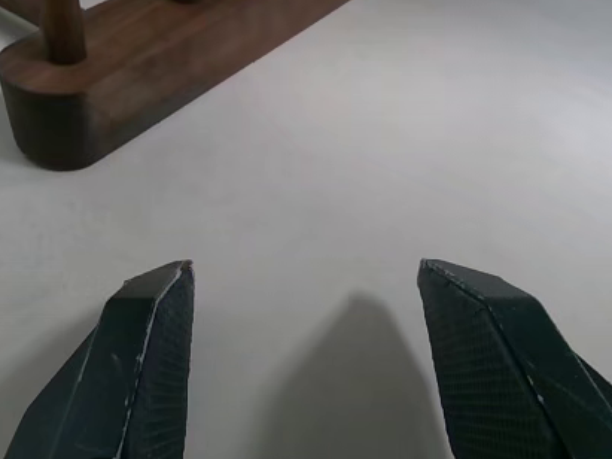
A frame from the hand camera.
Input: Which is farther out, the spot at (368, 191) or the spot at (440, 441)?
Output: spot at (368, 191)
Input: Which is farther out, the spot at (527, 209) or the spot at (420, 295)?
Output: spot at (527, 209)
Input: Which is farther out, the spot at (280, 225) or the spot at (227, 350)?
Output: spot at (280, 225)
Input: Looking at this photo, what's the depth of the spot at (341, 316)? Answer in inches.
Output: 4.4
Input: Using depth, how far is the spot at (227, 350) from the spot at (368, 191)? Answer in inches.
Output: 2.1
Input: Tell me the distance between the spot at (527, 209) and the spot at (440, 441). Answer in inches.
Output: 2.7
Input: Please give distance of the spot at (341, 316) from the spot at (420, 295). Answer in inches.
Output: 0.7
